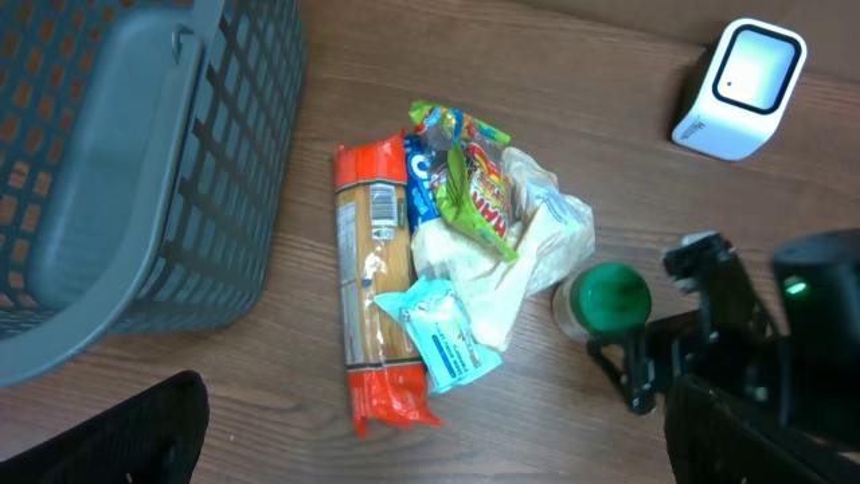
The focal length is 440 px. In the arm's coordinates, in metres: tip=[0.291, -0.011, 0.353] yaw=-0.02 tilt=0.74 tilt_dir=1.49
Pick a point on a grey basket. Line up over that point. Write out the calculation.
Grey basket: pixel (178, 139)
Spot straight below the gripper: (410, 375)
Error right in the image ≈ -0.116 m
Error up in the image ≈ 0.111 m
Image right, in the arm's axes = (cos(yaw), sin(yaw)) = (cos(-0.02), sin(-0.02)) = (1.000, -0.020)
Image up, in the arm's axes = (-sin(yaw), cos(yaw)) = (0.020, 1.000)
Move = error right × image right + error up × image up = -0.116 × (1.000, -0.020) + 0.111 × (0.020, 1.000) = (-0.114, 0.113) m
Goal = tip + move = (0.291, -0.011) + (-0.114, 0.113) = (0.177, 0.102) m
Distance to move = √((-0.114)² + 0.113²) = 0.161 m
Lined up before moving (within 0.02 m)? 0.161 ≥ 0.02, so no
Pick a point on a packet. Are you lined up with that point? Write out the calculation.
Packet: pixel (425, 308)
Spot straight below the gripper: (410, 375)
Error right in the image ≈ 0.012 m
Error up in the image ≈ 0.058 m
Image right, in the arm's axes = (cos(yaw), sin(yaw)) = (cos(-0.02), sin(-0.02)) = (1.000, -0.020)
Image up, in the arm's axes = (-sin(yaw), cos(yaw)) = (0.020, 1.000)
Move = error right × image right + error up × image up = 0.012 × (1.000, -0.020) + 0.058 × (0.020, 1.000) = (0.013, 0.058) m
Goal = tip + move = (0.291, -0.011) + (0.013, 0.058) = (0.304, 0.047) m
Distance to move = √(0.013² + 0.058²) = 0.059 m
Lined up (within 0.02 m)? 0.059 ≥ 0.02, so no
